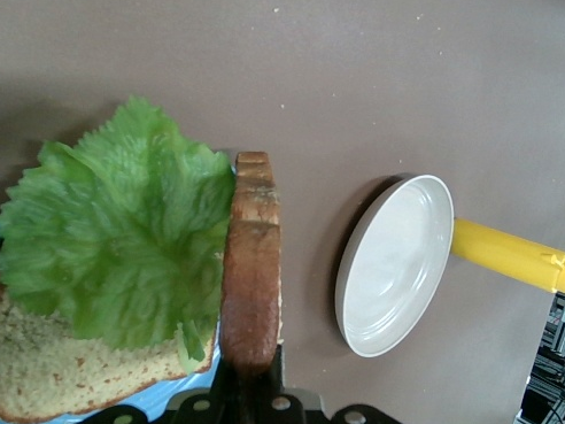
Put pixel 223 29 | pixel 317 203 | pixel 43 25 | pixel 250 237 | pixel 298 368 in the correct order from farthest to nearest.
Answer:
pixel 298 368 > pixel 317 203 > pixel 223 29 > pixel 43 25 > pixel 250 237

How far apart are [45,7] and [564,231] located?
1.287 m

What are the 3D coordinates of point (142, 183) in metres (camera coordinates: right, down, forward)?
(-0.066, -0.014, 0.210)

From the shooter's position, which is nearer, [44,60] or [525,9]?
[44,60]

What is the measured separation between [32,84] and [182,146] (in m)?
0.076

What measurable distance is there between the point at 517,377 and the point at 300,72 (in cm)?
127.1

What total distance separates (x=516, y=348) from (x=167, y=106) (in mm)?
1185

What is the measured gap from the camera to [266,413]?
115 mm

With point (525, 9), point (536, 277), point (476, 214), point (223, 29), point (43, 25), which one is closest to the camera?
point (43, 25)

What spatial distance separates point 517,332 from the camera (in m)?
1.102

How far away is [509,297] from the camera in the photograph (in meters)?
0.948

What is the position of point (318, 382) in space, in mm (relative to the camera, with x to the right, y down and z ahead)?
(39, 181, 479)

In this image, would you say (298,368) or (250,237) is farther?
(298,368)

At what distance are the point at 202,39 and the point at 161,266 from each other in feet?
0.460

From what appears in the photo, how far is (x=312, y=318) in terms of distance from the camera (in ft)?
1.434

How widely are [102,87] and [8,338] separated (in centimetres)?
13.4

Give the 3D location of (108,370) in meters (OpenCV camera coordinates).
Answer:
(-0.101, 0.092, 0.258)

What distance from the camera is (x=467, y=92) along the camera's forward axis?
533 mm

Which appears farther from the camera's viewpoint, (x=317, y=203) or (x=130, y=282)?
(x=317, y=203)

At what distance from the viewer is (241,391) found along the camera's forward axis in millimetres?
133

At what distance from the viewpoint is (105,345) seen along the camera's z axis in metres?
0.249

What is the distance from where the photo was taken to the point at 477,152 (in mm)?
603

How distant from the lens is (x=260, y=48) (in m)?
0.298
